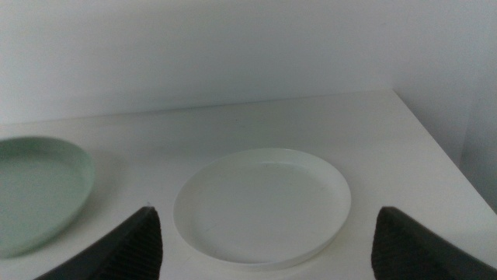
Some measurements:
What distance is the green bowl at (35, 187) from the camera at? about 461 mm
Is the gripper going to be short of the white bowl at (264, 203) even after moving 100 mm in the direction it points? yes
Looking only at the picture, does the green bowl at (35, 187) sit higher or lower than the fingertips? higher
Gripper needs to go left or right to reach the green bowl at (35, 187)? left
